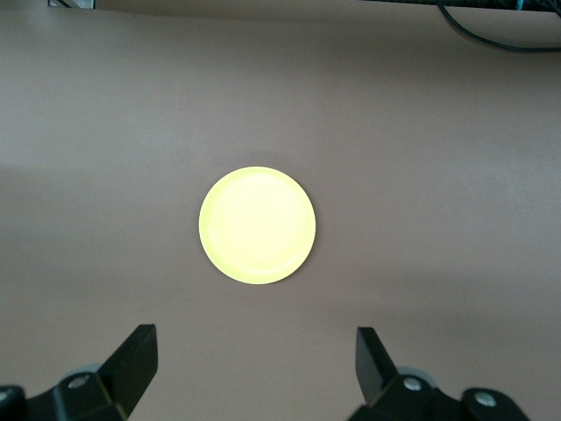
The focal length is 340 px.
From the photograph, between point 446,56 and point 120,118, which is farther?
point 120,118

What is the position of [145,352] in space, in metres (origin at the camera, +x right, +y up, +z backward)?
(-0.056, -0.057, -0.137)

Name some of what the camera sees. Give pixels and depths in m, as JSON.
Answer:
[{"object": "yellow plate", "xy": [257, 225], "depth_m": 0.549}]

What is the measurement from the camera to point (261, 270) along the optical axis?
1.811ft

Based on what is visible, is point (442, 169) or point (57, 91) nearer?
point (442, 169)

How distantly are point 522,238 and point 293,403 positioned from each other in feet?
1.477

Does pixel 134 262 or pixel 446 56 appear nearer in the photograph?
pixel 446 56

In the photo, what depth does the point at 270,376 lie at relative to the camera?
56.1 cm

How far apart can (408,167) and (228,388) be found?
468mm

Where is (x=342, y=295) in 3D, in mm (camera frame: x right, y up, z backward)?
(96, -134, -546)

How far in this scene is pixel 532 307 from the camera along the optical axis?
0.520m

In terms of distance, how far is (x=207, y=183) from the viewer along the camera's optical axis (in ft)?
1.831

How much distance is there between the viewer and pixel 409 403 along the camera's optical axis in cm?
9.6

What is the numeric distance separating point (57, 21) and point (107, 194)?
1.000ft

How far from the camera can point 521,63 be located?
50.9 centimetres

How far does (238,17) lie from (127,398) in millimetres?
569

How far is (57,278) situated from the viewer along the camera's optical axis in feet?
1.923

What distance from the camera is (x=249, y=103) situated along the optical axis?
547mm
